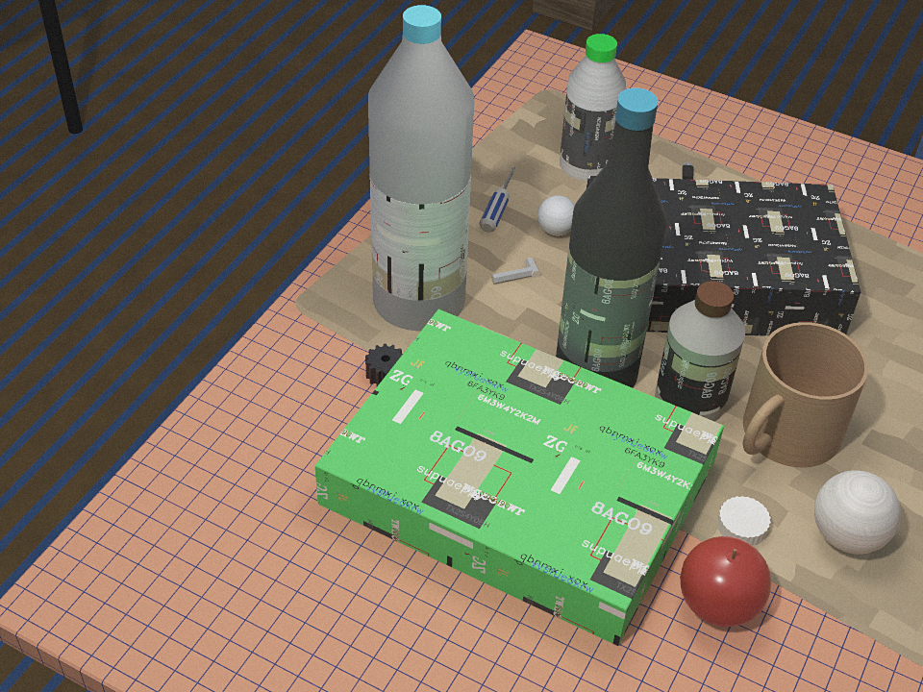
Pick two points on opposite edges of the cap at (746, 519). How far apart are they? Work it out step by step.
Physical size ≈ 4.0 cm
Opposite edges: (720, 511), (769, 527)
Apparent size = sqrt((769 - 720)^2 + (527 - 511)^2) = 52 px
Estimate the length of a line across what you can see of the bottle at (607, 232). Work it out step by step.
Physical size ≈ 7.4 cm
Opposite edges: (571, 226), (663, 243)
Apparent size = sqrt((663 - 571)^2 + (243 - 226)^2) = 94 px
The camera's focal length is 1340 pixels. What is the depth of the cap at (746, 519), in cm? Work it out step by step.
Depth = focal length * physical size / apparent size = 1340 * 4.0 / 52 = 103.1 cm
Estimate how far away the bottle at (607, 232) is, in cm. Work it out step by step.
Depth = focal length * physical size / apparent size = 1340 * 7.4 / 94 = 105.5 cm
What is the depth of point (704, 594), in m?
1.003
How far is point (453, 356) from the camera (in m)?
1.153
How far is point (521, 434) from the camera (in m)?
1.095
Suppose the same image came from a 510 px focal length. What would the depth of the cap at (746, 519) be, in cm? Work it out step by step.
Depth = focal length * physical size / apparent size = 510 * 4.0 / 52 = 39.2 cm
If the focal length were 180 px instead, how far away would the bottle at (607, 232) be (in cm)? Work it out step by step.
Depth = focal length * physical size / apparent size = 180 * 7.4 / 94 = 14.2 cm
